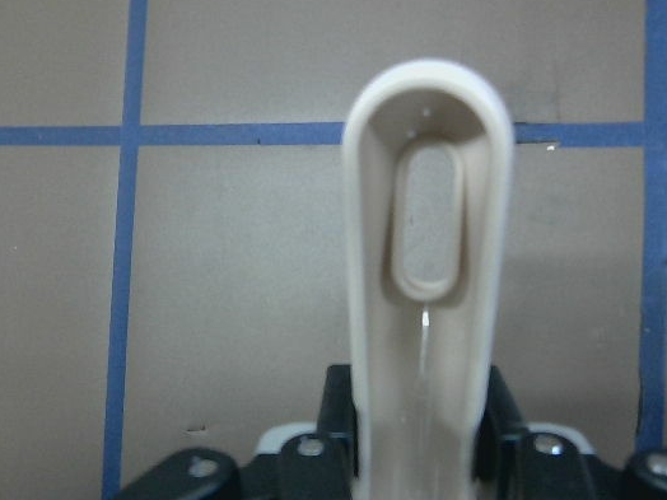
(1) Does the gap between the lens and the spot at pixel [182, 405] exceed 20 in?
A. Yes
B. No
Solution: B
(2) Tell me how far into the scene the spot at pixel [505, 369] sits, measured from the camera.
A. 4.6 in
B. 2.2 in
C. 9.6 in
Solution: C
(3) Depth of the spot at pixel [485, 244] from the viewer?
A. 1.6 in
B. 5.1 in
C. 2.8 in
D. 0.9 in
Solution: B
(4) Could you check if the spot at pixel [245, 395] is closer to the camera than 20 in?
A. Yes
B. No
Solution: A
(5) What is the distance between the camera and the spot at pixel [316, 364]?
A. 5.1 in
B. 10.8 in
Solution: B
(6) Is the spot at pixel [251, 1] less than 9.4 in from the camera?
A. Yes
B. No
Solution: B
